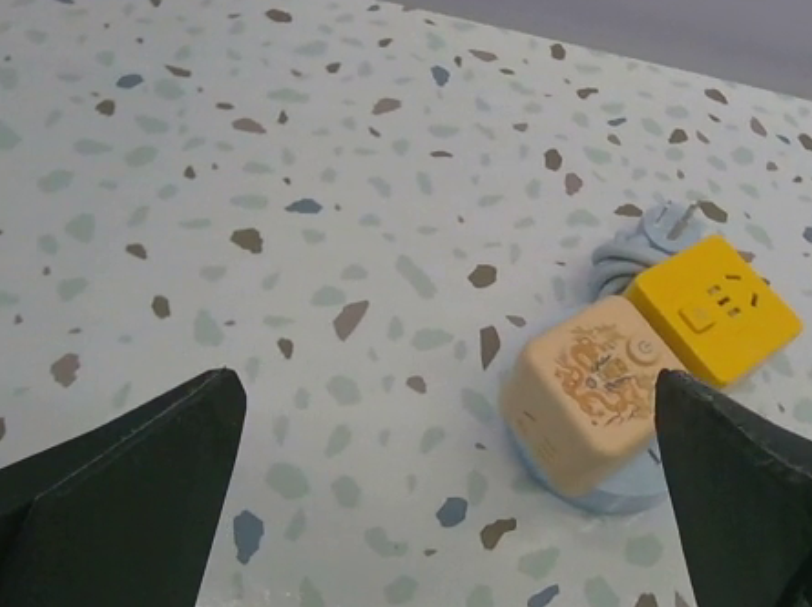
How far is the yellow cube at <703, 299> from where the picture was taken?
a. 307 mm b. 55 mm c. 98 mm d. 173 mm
a
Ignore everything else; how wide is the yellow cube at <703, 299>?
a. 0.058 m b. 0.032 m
a
